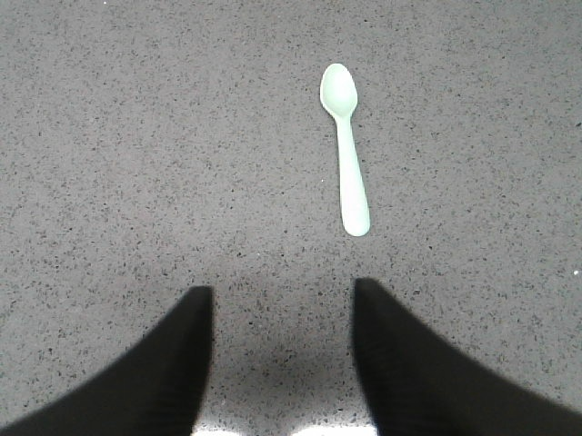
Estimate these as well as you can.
est. distance the surface at (449, 162) to the surface at (133, 49) (centimeters) ... 30.2
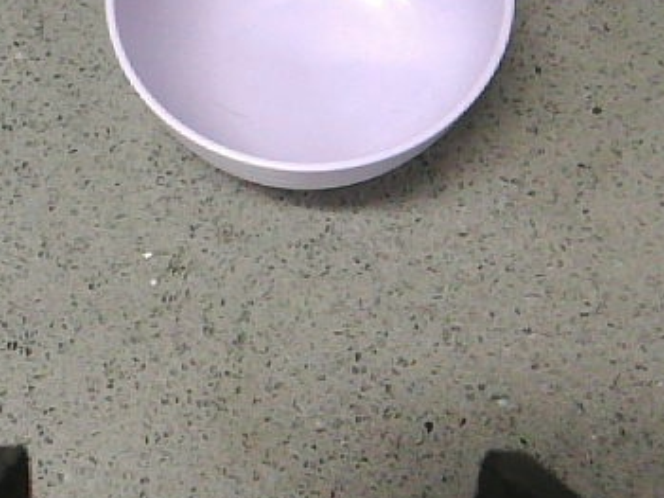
est. distance the surface at (21, 495) to the surface at (188, 309) (centimeters) ... 22.6
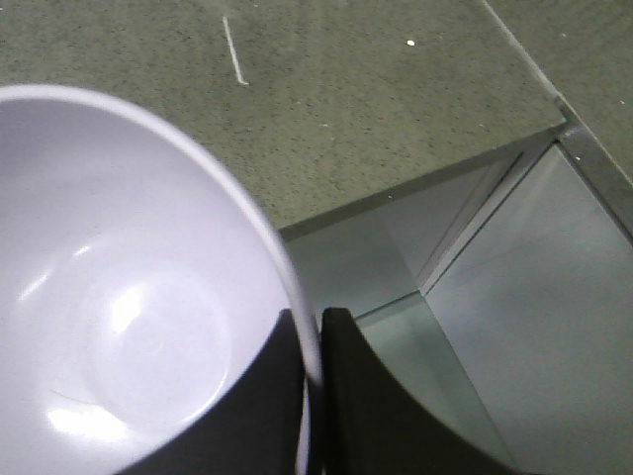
est. distance the surface at (477, 81) to the surface at (189, 311) (centimeters) ... 43.9
